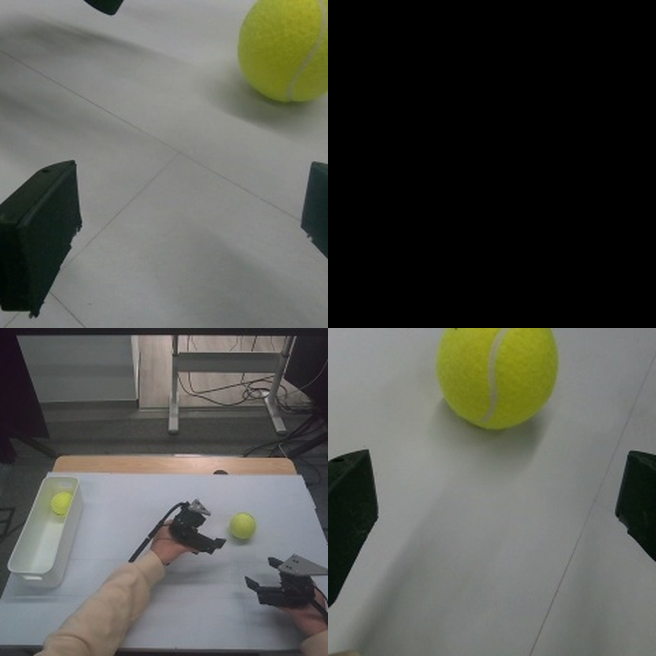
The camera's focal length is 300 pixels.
1. Give me the depth of pixel 447,496. No need to be exact.
As far as I can tell, pixel 447,496 is 16 centimetres from the camera.
2. Give me the depth of the ball located at 498,374. No need to be exact.
As far as I can tell, the ball located at 498,374 is 14 centimetres from the camera.
3. Give me the depth of pixel 477,358. No need to be exact.
As far as I can tell, pixel 477,358 is 14 centimetres from the camera.
4. Give me the depth of pixel 629,377. No need to be exact.
As far as I can tell, pixel 629,377 is 25 centimetres from the camera.
5. Give me the depth of pixel 343,572. No need to be exact.
As far as I can tell, pixel 343,572 is 8 centimetres from the camera.
